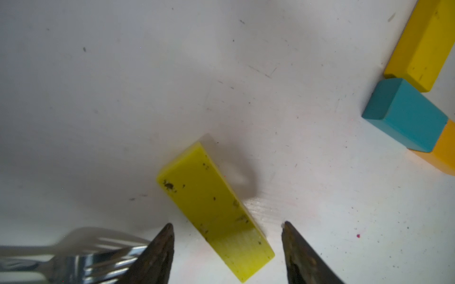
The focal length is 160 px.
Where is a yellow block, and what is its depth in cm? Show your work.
Pixel: (192, 180)
Endpoints: (197, 229), (237, 198)
Span in the image = √((237 - 197)² + (229 - 198)²) = 51 px
True span ≈ 2.8 cm
Depth = focal length × true span / span in the image = 160 × 2.8 / 51 = 8.8 cm
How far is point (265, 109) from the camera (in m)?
0.103
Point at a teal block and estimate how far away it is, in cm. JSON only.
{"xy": [400, 111], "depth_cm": 10.9}
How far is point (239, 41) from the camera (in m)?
0.092
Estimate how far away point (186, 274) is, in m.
0.112
